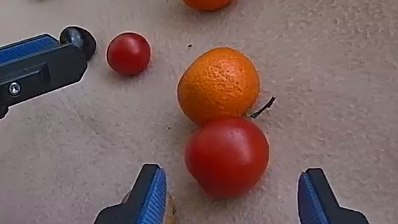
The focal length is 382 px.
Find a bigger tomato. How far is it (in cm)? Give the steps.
Location: (226, 157)
Opposite edges: (196, 181), (261, 129)
Size in pixels = √((261 - 196)² + (181 - 129)²) = 83 px
Real size ≈ 3.3 cm
Depth = focal length · real size / size in pixels = 382 · 3.3 / 83 = 15.2 cm
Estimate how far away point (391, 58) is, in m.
0.170
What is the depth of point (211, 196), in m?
0.153
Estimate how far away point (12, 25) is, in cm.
30.3
